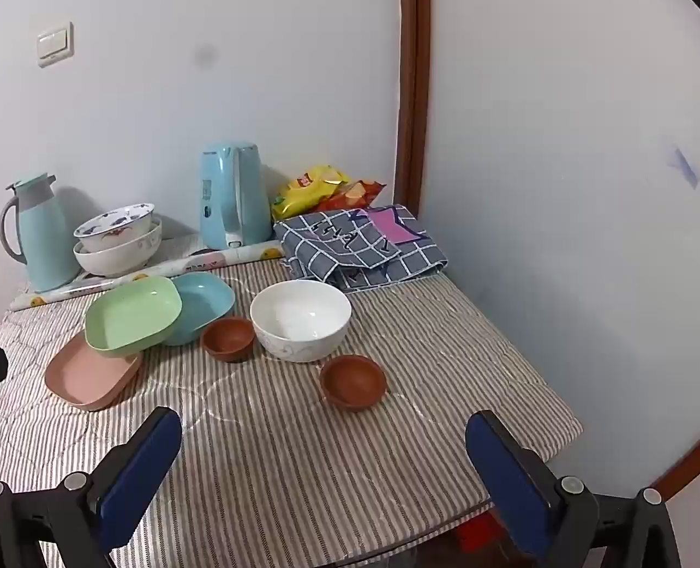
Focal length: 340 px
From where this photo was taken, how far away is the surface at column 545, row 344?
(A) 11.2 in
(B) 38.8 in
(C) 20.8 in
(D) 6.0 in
C
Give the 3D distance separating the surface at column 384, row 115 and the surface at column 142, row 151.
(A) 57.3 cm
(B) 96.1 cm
A
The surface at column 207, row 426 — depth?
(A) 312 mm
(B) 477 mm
A
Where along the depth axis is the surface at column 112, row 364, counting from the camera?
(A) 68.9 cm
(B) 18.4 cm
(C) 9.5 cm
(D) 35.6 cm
D
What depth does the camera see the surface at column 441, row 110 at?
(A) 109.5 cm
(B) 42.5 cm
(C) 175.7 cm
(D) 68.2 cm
D
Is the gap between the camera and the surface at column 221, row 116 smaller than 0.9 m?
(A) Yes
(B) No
A
